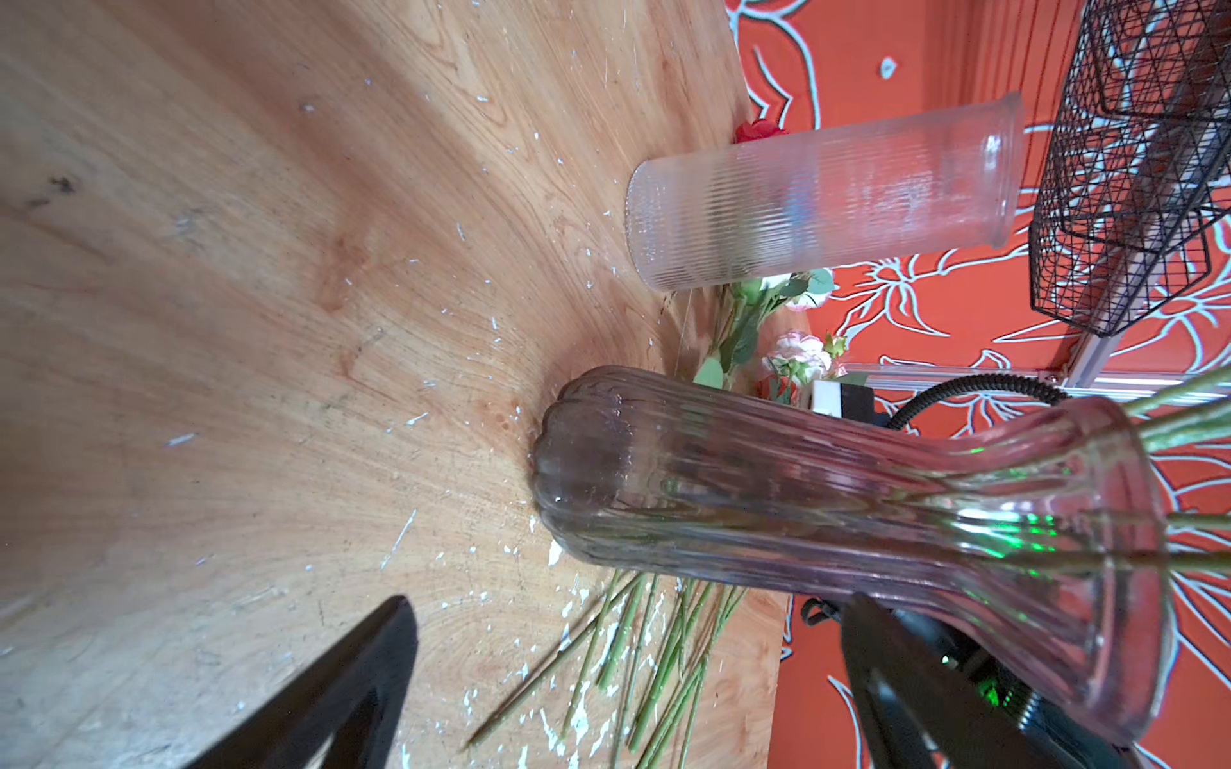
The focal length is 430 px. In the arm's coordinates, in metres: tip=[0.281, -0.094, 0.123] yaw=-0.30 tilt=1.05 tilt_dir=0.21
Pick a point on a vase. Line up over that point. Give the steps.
Vase: at (694, 482)
Where the gripper would land: (359, 516)
Gap right in the image ≈ 0.093 m
Gap up in the image ≈ 0.003 m
Image right, in the arm's axes = (cos(yaw), sin(yaw)) = (cos(-0.30), sin(-0.30)) = (0.955, -0.296)
Image up, in the arm's axes = (-sin(yaw), cos(yaw)) = (0.296, 0.955)
Move = gap right × image right + gap up × image up = 0.093 × (0.955, -0.296) + 0.003 × (0.296, 0.955) = (0.090, -0.025) m
Target = tip + move = (0.281, -0.094) + (0.090, -0.025) = (0.371, -0.119) m
Length of the move = √(0.090² + (-0.025)²) = 0.093 m
Lined up to begin with (within 0.02 m)? 0.093 ≥ 0.02, so no
